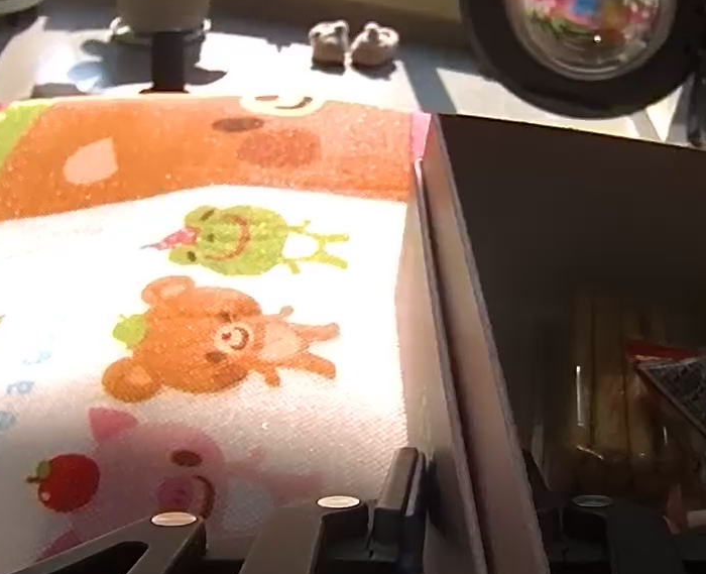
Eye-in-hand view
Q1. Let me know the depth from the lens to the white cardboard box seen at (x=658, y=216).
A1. 231 mm

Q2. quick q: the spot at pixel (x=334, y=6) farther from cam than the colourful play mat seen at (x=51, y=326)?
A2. Yep

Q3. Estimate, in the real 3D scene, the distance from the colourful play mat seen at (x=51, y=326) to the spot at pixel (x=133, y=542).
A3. 171 mm

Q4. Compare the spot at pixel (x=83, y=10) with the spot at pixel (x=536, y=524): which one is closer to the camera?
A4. The spot at pixel (x=536, y=524)

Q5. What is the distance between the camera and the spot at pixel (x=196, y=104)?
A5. 374 mm

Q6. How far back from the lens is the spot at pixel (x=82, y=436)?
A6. 197 mm

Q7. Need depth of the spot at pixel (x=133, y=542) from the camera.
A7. 89 mm

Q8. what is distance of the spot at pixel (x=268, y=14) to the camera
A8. 2180 mm

